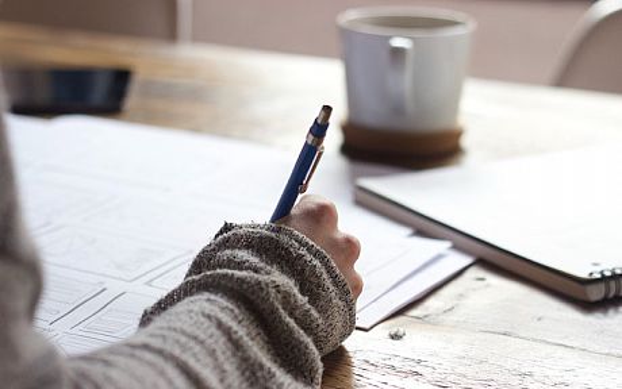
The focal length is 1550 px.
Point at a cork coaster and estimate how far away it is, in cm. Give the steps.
Position in the image: (398, 145)
Edge pixels: (344, 142), (459, 146)
Apparent size = √((459 − 344)² + (146 − 142)²) = 115 px
Physical size ≈ 8.3 cm
Distance = focal length × physical size / apparent size = 1550 × 8.3 / 115 = 111.9 cm
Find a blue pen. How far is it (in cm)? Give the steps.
Position in the image: (304, 165)
Edge pixels: (273, 222), (329, 107)
Apparent size = √((329 − 273)² + (222 − 107)²) = 128 px
Physical size ≈ 7.0 cm
Distance = focal length × physical size / apparent size = 1550 × 7.0 / 128 = 84.8 cm
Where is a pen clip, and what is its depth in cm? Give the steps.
Position in the image: (313, 170)
Edge pixels: (300, 192), (323, 146)
Apparent size = √((323 − 300)² + (192 − 146)²) = 51 px
Physical size ≈ 2.8 cm
Distance = focal length × physical size / apparent size = 1550 × 2.8 / 51 = 85.1 cm
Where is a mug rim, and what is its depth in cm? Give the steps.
Position in the image: (406, 11)
Edge pixels: (337, 19), (476, 23)
Apparent size = √((476 − 337)² + (23 − 19)²) = 139 px
Physical size ≈ 10.3 cm
Distance = focal length × physical size / apparent size = 1550 × 10.3 / 139 = 114.9 cm
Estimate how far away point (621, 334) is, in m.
0.840
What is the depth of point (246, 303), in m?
0.759
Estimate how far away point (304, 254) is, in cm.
80.0
